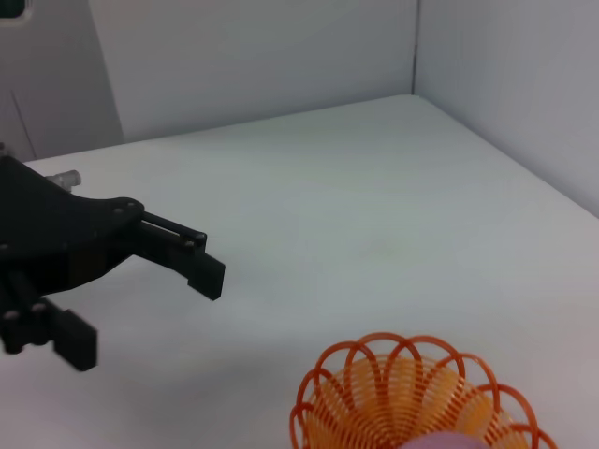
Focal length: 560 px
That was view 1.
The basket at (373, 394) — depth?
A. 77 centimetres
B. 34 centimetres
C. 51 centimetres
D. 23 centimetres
B
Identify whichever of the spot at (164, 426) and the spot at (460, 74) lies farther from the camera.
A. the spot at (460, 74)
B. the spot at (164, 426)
A
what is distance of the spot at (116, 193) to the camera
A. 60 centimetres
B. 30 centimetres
A
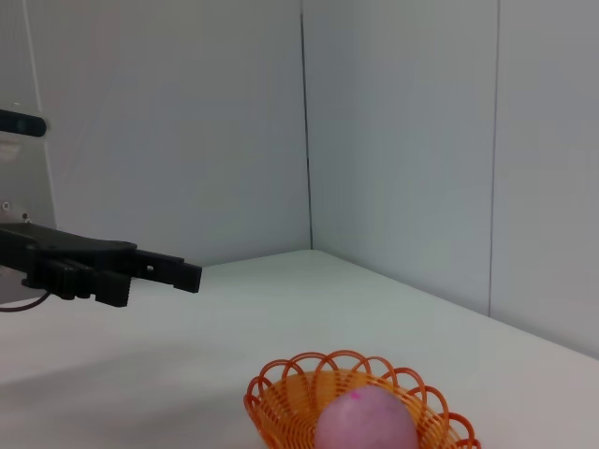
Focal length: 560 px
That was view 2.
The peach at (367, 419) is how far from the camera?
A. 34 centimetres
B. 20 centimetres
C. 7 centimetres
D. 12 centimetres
A
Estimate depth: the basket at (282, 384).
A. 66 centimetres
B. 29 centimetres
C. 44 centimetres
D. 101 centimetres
C
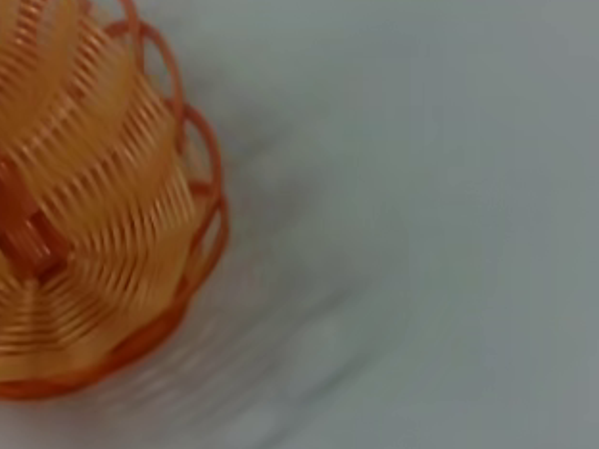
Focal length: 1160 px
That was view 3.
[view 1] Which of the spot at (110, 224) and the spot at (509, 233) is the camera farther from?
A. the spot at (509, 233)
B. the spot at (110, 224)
A
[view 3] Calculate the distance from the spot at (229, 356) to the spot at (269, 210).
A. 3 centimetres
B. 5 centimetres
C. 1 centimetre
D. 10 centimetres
B
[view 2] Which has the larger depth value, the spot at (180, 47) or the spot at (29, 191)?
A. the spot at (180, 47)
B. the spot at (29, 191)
B
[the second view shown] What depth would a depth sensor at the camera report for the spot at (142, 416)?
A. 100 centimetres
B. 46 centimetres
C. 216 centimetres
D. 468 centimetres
B
